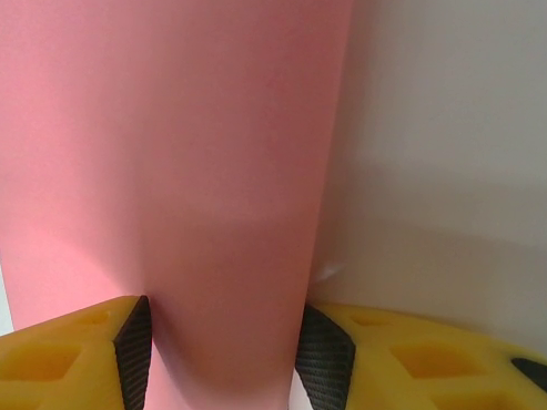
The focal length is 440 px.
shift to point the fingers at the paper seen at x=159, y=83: left: 1 centimeter; up: 5 centimeters
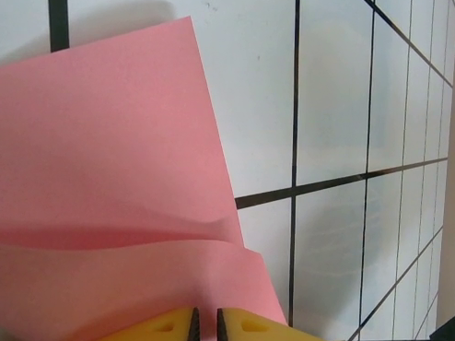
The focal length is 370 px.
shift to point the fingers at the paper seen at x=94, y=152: left: 2 centimeters; up: 5 centimeters
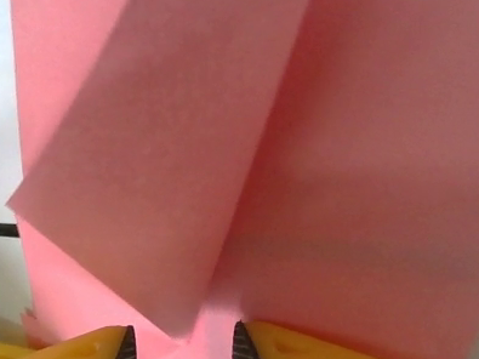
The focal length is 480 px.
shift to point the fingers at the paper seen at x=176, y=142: left: 0 centimeters; up: 4 centimeters
